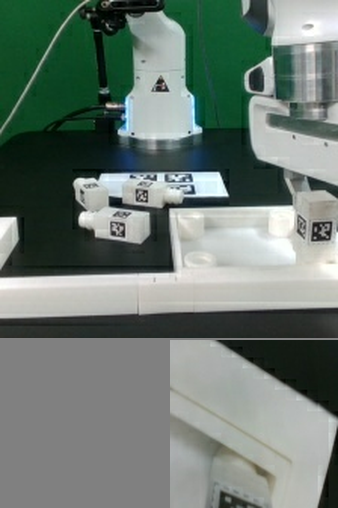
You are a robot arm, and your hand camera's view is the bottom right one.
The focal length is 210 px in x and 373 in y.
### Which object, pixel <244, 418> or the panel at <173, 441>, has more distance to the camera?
Of pixel <244, 418> and the panel at <173, 441>, the camera is farther from the panel at <173, 441>.

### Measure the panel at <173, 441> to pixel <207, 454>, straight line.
The panel at <173, 441> and pixel <207, 454> sit about 22 mm from each other.

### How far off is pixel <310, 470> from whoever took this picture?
The depth at pixel <310, 470> is 122 mm.

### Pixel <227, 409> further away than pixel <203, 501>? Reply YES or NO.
NO

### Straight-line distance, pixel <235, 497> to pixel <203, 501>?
Pixel <235, 497> and pixel <203, 501> sit about 55 mm from each other.

